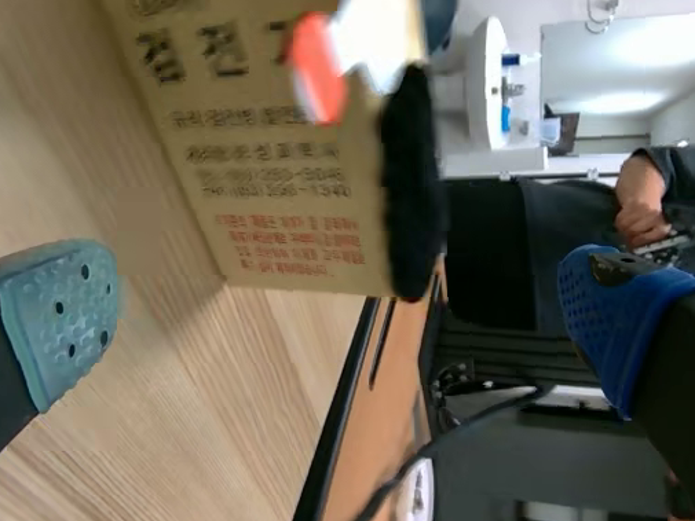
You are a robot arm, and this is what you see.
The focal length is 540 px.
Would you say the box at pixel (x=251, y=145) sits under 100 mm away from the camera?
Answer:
no
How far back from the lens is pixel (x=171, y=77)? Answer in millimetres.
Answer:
222 mm
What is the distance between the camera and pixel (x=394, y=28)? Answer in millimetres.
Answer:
226 mm
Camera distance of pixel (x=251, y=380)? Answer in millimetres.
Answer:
337 mm
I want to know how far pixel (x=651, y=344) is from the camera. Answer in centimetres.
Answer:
8.8 cm
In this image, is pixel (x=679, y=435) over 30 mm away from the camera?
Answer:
yes
